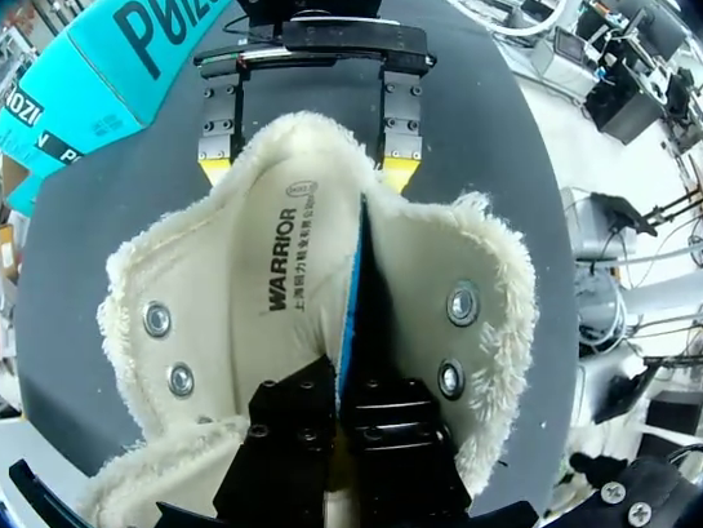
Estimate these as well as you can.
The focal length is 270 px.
Distance from camera: which is greater, point <372, 151> or point <410, 106>? Tell me briefly.
Of point <372, 151> and point <410, 106>, the one with the larger depth is point <372, 151>.

Give me the range from the camera to point <449, 52>. Use metres. Tell me briefly.
Along the camera's viewing axis, point <449, 52> is 0.221 m out.

How far does the camera sit from point <431, 75>, in metres? Tell me briefly.
The camera is separated from point <431, 75> by 0.207 m.

Could you work out the distance between point <174, 74> and point <372, 151>, in metres? Tell me briefly.
The 3D distance between point <174, 74> and point <372, 151> comes to 0.263 m.

Which is at less depth: point <324, 375> or point <316, 63>? Tell me briefly.
Measured from the camera, the closer of point <324, 375> and point <316, 63> is point <324, 375>.

distance camera point <174, 74>
Use metres. Tell me briefly.
The camera sees point <174, 74> at a depth of 0.210 m.

What distance is there between point <316, 63> and point <449, 52>, in metres? Tell me briefly.
The distance separating point <316, 63> and point <449, 52> is roughly 0.194 m.

